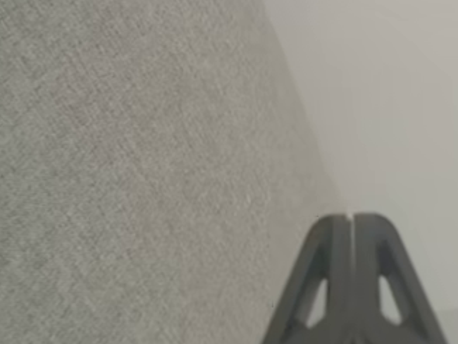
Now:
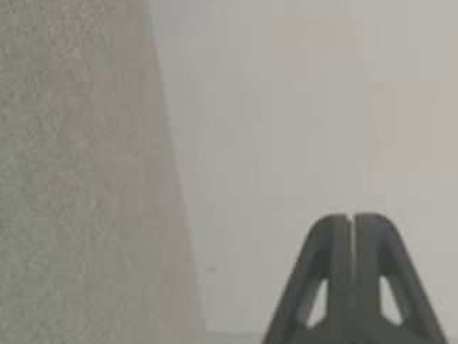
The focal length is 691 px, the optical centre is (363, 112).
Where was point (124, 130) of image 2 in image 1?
[265, 128]
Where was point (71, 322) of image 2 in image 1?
[251, 309]
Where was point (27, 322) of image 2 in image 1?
[211, 311]
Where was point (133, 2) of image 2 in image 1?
[249, 9]
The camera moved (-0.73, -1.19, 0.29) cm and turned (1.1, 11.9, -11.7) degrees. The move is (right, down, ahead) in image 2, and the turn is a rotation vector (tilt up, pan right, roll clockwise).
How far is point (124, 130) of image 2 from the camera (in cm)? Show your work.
Match in image 1: (265, 128)
Lens distortion: small
Without the rotation = (265, 128) rotated by (-1.1, -11.9, 11.7) degrees = (110, 106)
Parallax in y = 106 - 130 = -24 px
Pixels from centre = 106 - 112 = -6 px
Depth = (focal length · move down - pixels from centre · move ahead) / parallax = (691 · (-1.19) - (-6) · 0.29) / (-24) = (-822.29 - (-1.74)) / (-24) = -820.55 / (-24) = 34.2 cm
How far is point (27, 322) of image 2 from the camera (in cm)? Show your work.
Match in image 1: (211, 311)
Lens distortion: too large to triangulate
Depth by eye ≈ 24.7 cm
